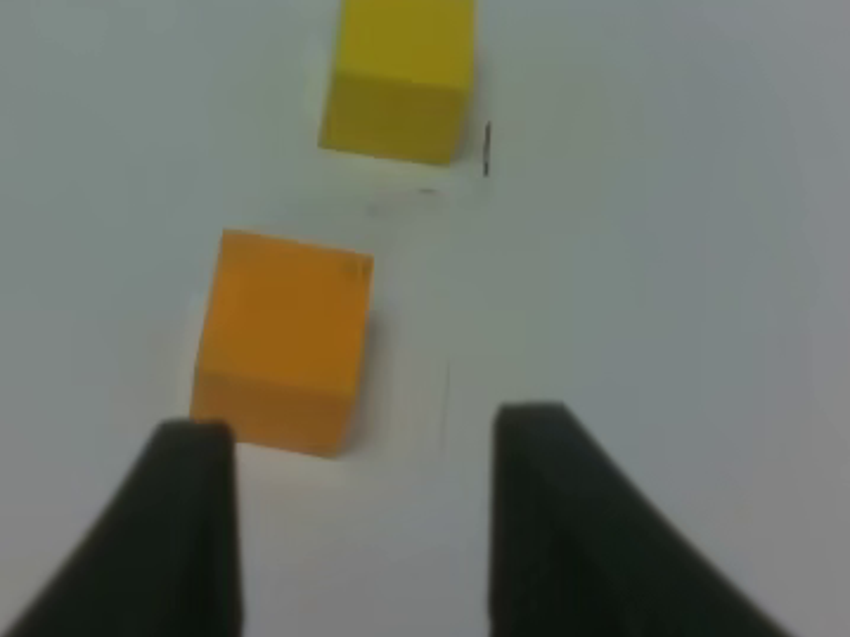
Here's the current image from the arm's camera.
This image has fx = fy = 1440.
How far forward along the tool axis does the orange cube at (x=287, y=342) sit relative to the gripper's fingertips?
206 mm
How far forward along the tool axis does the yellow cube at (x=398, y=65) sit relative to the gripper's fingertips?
285 mm
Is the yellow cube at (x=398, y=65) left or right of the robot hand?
right
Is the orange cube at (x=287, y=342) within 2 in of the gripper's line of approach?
no
